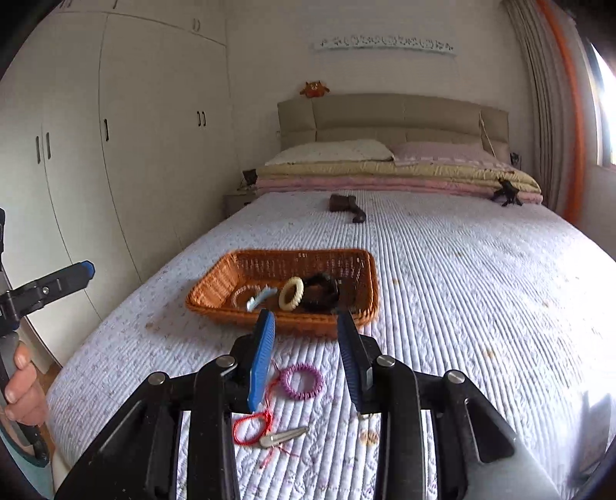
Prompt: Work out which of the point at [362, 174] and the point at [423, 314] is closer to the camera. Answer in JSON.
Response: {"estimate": "point at [423, 314]"}

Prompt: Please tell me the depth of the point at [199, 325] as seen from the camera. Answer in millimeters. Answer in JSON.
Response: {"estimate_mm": 366}

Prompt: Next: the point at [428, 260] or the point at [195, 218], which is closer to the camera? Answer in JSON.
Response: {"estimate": "point at [428, 260]"}

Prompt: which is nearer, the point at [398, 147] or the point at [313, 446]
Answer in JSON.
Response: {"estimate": "point at [313, 446]"}

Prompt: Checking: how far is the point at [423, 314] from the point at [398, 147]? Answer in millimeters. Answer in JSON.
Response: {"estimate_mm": 1130}

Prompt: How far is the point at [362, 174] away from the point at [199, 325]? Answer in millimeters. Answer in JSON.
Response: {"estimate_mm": 1037}

